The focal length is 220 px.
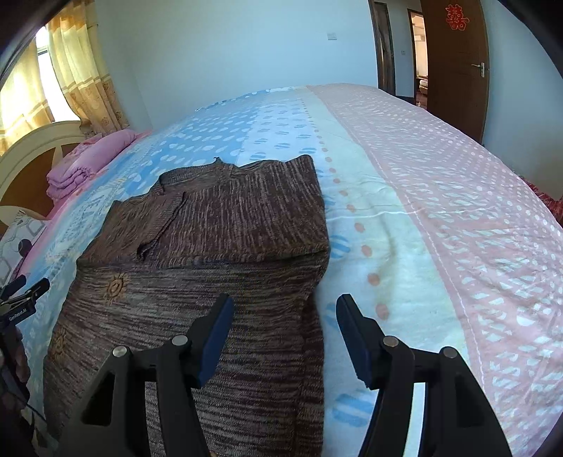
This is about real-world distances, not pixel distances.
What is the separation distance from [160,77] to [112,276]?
2.374 metres

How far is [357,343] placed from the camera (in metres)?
0.078

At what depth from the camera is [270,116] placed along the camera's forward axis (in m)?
0.568

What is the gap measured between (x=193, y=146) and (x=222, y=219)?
0.416 metres

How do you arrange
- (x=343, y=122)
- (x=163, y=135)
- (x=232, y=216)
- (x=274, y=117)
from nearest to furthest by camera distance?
(x=232, y=216)
(x=343, y=122)
(x=274, y=117)
(x=163, y=135)

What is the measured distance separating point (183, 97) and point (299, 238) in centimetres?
233.1

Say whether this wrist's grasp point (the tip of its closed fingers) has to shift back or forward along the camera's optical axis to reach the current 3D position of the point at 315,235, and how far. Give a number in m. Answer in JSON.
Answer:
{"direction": "forward", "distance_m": 0.074}

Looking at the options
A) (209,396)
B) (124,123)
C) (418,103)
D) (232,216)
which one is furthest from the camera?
(418,103)

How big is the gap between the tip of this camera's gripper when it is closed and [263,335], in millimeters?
43

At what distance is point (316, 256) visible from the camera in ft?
0.608

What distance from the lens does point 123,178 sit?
490mm

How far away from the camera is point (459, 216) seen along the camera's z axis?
192mm

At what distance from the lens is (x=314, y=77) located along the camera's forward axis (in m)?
1.613

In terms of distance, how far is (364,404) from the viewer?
0.106m

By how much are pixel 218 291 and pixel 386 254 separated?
15.8 cm

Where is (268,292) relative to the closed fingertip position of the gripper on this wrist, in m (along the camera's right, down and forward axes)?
(-0.013, 0.005, 0.046)

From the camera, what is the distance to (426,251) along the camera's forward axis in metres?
0.175

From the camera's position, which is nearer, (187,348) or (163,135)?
(187,348)

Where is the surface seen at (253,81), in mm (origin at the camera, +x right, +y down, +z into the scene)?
(-288, -1541, 1637)

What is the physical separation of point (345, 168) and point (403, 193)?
3.74 inches

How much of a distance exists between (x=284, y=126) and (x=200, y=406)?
1.764 feet

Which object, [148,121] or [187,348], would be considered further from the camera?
[148,121]

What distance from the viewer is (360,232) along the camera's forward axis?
0.685 feet

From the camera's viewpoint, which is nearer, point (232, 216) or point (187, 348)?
point (187, 348)

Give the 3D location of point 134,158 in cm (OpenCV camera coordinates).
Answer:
(-56.0, -31.7, 62.9)

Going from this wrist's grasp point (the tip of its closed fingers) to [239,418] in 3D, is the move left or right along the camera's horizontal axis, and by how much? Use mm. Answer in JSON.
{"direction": "left", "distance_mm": 31}

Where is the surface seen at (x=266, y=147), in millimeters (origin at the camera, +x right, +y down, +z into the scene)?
(-32, -182, 386)
